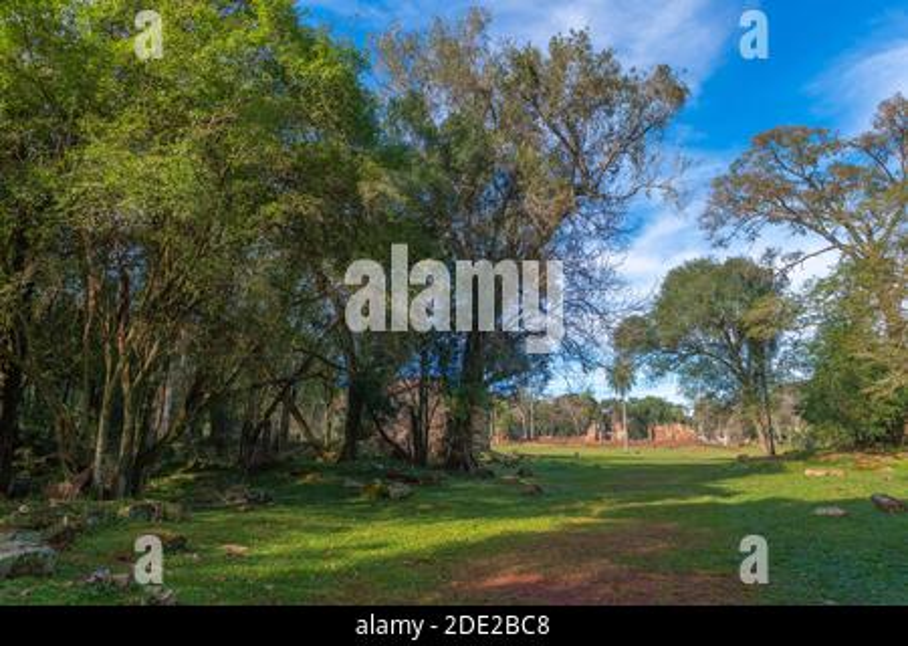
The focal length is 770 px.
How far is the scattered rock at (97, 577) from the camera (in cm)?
796.7
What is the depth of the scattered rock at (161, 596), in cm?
740.2
